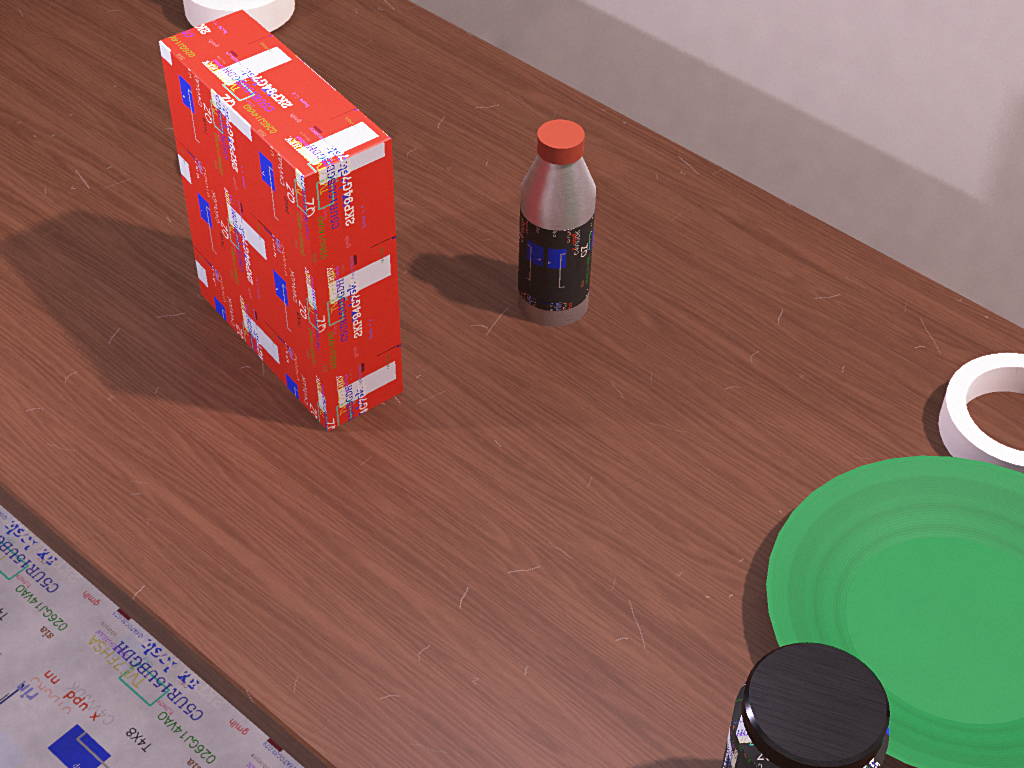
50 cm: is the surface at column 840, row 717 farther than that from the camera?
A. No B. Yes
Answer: B. Yes
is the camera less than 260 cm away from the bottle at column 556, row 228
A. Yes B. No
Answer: A. Yes
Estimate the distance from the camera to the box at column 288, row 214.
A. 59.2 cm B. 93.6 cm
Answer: B. 93.6 cm
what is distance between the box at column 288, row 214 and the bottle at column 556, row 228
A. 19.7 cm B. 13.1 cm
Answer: A. 19.7 cm
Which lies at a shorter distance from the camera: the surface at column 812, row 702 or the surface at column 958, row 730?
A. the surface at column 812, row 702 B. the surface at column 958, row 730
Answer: A. the surface at column 812, row 702
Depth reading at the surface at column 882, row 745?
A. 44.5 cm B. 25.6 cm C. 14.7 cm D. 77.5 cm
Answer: D. 77.5 cm
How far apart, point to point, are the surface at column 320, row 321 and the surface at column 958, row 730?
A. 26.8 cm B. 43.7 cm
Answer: B. 43.7 cm
